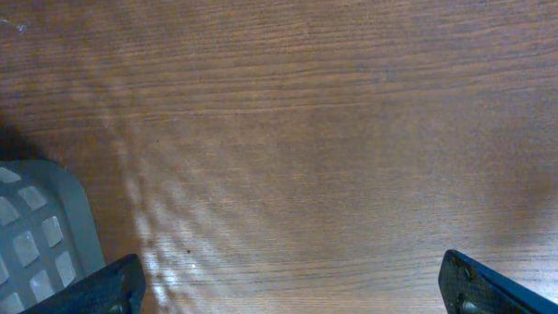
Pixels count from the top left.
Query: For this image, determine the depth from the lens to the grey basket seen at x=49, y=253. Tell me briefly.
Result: The grey basket sits 22.1cm from the camera.
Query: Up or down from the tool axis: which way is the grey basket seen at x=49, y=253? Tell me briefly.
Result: Go down.
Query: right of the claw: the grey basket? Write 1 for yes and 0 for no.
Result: 0
